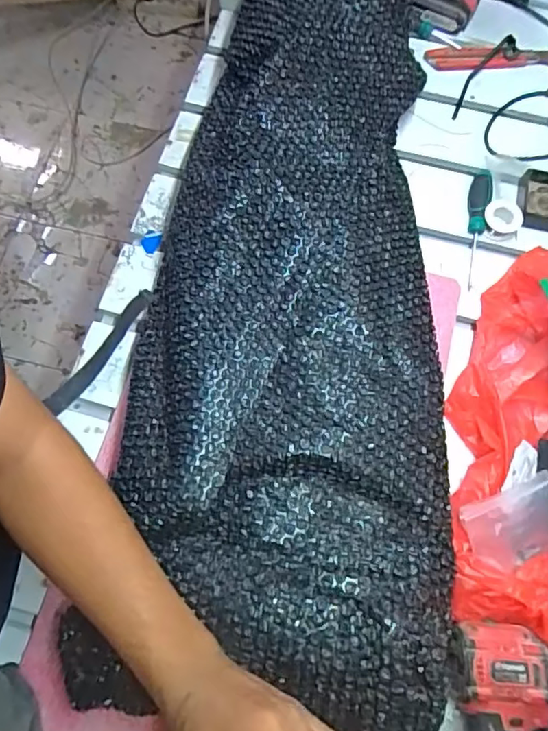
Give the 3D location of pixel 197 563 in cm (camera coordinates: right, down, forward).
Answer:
(-6.2, 15.8, 45.7)

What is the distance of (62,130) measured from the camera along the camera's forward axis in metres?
1.57

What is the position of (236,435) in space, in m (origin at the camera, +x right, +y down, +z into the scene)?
(-0.035, 0.063, 0.506)

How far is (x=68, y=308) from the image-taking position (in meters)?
1.46

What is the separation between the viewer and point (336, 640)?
427mm

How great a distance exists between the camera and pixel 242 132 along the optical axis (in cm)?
56.6

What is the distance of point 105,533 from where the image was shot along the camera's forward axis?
42.0cm

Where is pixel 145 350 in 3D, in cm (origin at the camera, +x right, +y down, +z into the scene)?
(-13.5, -1.7, 56.4)

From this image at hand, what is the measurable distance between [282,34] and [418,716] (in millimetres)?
652

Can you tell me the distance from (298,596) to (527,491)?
0.796ft

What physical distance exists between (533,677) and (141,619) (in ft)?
1.08

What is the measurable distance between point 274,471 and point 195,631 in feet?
0.46

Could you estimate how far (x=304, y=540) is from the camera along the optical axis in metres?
0.50

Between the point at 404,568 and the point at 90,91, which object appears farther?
the point at 90,91

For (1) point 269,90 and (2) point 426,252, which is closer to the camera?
(1) point 269,90

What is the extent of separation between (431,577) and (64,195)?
1.46 m

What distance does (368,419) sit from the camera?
20.37 inches

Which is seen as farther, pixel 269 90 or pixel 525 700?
pixel 269 90

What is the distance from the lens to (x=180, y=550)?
1.527 ft

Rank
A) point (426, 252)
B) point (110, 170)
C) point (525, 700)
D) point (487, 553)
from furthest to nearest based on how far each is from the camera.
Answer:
point (110, 170) → point (426, 252) → point (487, 553) → point (525, 700)

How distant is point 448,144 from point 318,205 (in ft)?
0.83

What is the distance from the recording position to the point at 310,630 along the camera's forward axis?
431mm

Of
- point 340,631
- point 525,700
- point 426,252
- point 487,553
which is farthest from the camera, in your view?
point 426,252
